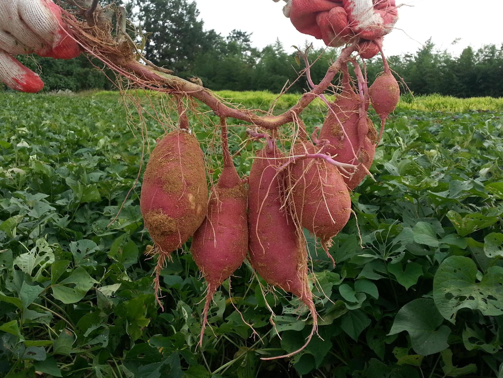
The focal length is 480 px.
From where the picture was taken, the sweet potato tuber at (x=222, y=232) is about 57.4 cm away.
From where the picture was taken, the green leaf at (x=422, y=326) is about 67.2 cm away.
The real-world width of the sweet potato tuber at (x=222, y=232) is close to 5.9 cm.
